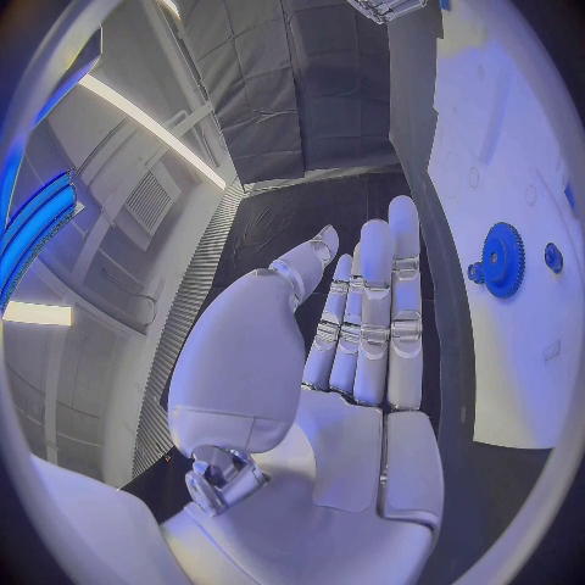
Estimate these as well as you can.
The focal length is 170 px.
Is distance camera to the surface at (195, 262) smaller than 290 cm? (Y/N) Y
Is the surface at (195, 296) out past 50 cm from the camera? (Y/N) Y
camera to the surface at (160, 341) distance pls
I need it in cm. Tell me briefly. Seen from the camera, the surface at (160, 341) lies at a depth of 105.1 cm.
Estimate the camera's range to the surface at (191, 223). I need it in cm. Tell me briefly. The z-distance from the camera to the surface at (191, 223) is 161.2 cm.
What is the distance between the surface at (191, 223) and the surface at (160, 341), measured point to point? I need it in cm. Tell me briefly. The straight-line distance between the surface at (191, 223) and the surface at (160, 341) is 110.7 cm.
